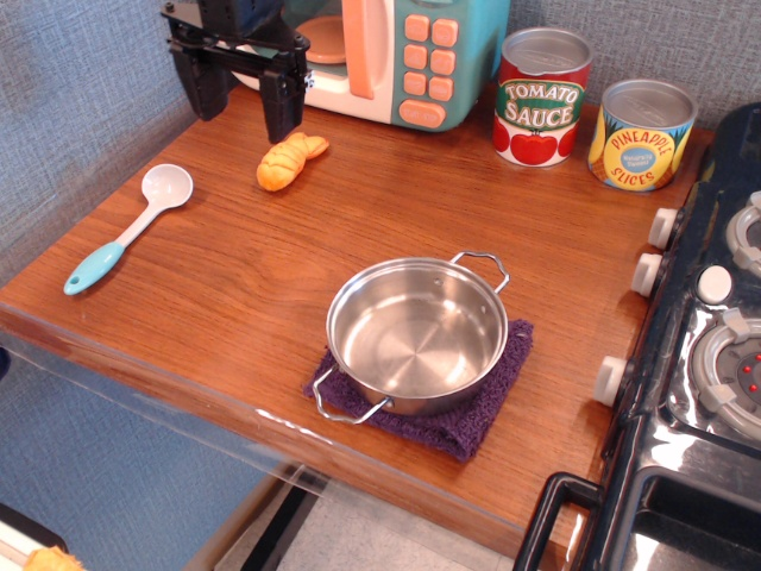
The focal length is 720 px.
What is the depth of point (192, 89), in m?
0.45
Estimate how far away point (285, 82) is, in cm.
41.4
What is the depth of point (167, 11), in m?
0.43
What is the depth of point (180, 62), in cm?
43.8
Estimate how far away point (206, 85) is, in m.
0.46
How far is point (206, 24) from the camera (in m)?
0.41
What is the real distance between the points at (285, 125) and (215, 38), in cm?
6.2
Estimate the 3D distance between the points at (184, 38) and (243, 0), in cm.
5.8
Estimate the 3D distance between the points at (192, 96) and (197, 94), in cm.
0.6
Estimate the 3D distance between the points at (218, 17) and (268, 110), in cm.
5.7
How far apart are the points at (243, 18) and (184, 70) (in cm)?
6.1
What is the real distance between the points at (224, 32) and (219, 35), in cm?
0.4
